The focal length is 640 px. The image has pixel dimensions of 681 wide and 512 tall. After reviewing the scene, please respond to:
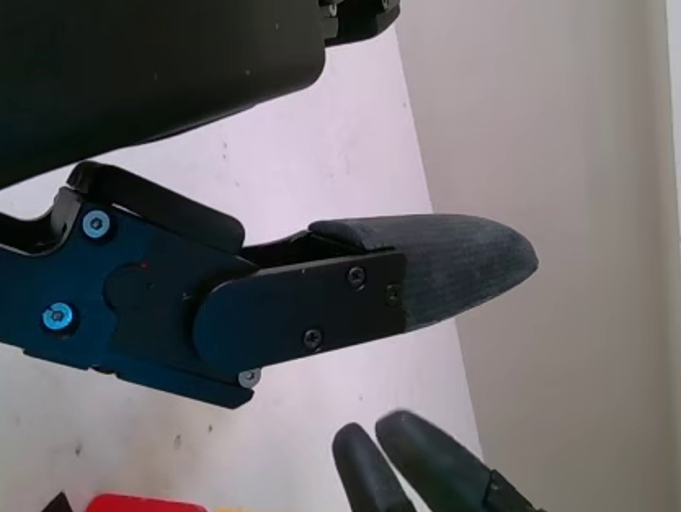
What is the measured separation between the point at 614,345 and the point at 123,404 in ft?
1.729

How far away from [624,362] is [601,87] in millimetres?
264

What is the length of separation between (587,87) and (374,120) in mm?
183

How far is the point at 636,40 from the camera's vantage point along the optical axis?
0.514 metres

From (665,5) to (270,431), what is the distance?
1.348 ft

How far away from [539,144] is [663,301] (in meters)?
0.180

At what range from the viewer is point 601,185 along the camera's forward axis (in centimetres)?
57.2

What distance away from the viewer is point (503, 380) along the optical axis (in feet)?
2.269

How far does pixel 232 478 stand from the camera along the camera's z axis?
29.7 centimetres

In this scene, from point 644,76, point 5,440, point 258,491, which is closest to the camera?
point 5,440

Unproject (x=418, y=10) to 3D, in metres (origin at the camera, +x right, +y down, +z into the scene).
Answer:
(0.067, -0.210, 0.549)

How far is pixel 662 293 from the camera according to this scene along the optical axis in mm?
600

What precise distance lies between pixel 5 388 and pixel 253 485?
0.159 meters

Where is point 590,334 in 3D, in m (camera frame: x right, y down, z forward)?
(0.234, 0.073, 0.638)

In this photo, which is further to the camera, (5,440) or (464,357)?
(464,357)

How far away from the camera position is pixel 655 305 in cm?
60.7

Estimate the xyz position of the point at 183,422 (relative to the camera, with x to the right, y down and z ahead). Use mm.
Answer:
(-65, 69, 265)

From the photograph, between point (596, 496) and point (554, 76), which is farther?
point (596, 496)

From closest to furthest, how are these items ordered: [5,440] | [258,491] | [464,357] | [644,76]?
[5,440], [258,491], [644,76], [464,357]

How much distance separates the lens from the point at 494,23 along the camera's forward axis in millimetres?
538

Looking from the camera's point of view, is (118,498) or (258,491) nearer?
(118,498)

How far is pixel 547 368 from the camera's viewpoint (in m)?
0.669

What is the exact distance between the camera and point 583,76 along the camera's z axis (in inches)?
21.16
